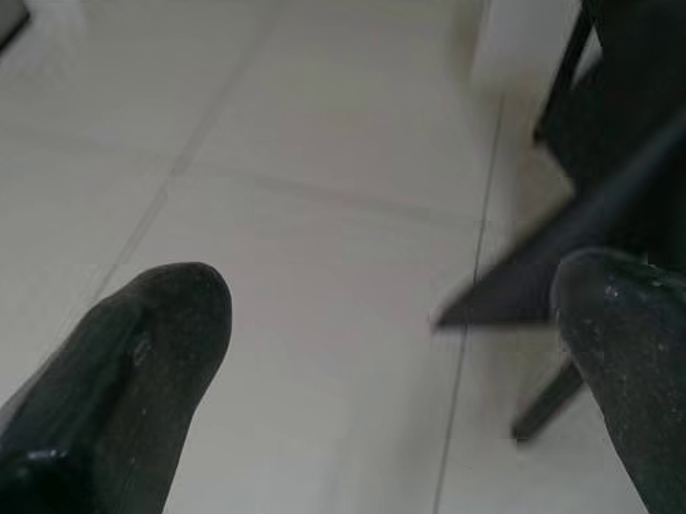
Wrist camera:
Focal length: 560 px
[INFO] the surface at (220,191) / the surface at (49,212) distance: 277 millimetres
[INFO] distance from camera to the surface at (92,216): 906 millimetres
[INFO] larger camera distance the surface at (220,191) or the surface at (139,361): the surface at (220,191)
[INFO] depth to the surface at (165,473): 77 millimetres
